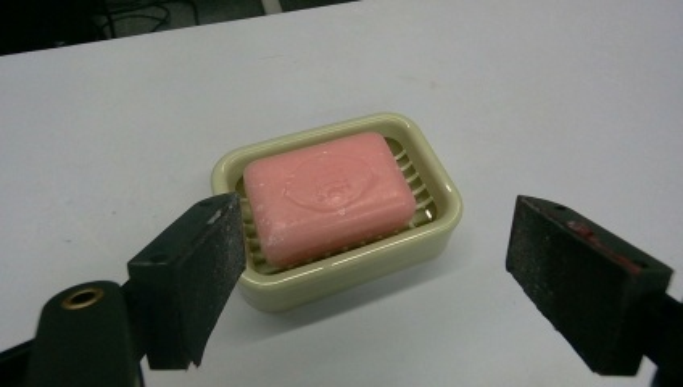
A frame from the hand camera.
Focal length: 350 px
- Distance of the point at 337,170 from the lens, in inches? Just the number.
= 6.8
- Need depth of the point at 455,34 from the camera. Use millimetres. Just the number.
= 304
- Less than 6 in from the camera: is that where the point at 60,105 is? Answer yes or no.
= no
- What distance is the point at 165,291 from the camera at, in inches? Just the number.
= 2.5
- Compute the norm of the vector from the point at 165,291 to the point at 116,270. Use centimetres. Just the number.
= 15.4
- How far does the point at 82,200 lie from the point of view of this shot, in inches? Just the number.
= 8.2
